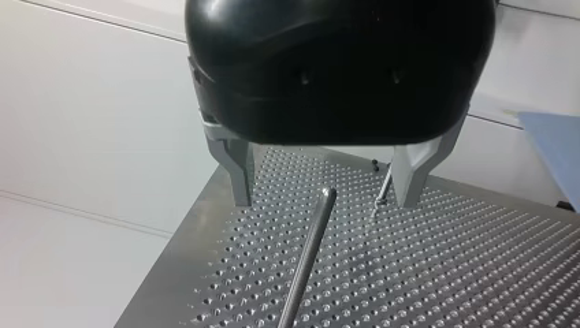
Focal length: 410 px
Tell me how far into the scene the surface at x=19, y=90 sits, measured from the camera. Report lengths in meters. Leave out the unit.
1.28

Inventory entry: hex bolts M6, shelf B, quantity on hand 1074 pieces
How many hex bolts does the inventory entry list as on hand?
The entry lists 1074 pieces on hand.

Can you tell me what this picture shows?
A dark robot gripper with two grey fingers is held over a perforated metal surface with a metal rod standing on it, against pale panels.

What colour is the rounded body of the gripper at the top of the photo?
The rounded body of the gripper is black.

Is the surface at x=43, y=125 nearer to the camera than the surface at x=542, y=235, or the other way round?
surface at x=542, y=235

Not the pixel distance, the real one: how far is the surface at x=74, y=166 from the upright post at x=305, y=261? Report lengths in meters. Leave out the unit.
1.30

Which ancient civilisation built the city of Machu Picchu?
The Inca

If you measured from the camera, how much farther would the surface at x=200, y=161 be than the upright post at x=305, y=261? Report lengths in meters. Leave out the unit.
1.02

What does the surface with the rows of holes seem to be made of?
It seems to be made of metal.

